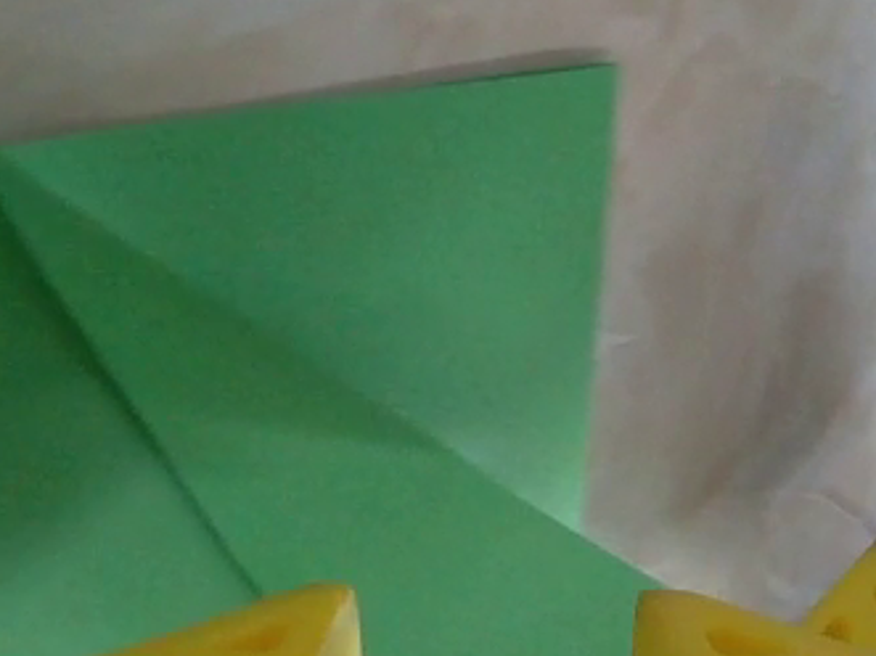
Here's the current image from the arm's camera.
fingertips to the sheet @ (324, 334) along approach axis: 4 centimetres.
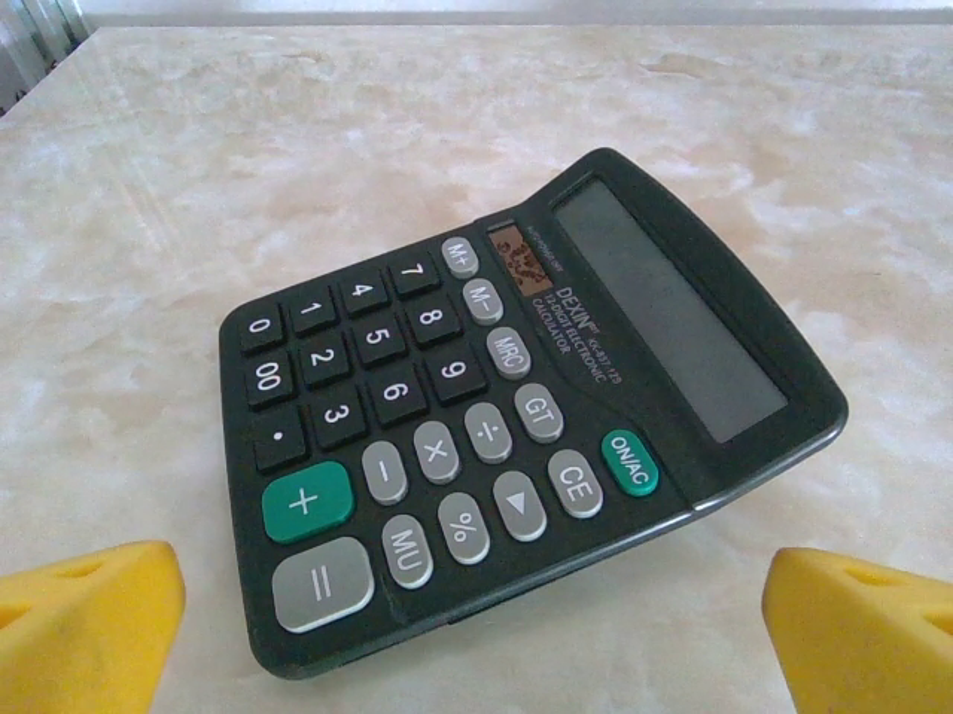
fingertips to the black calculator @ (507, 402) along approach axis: 6 centimetres.
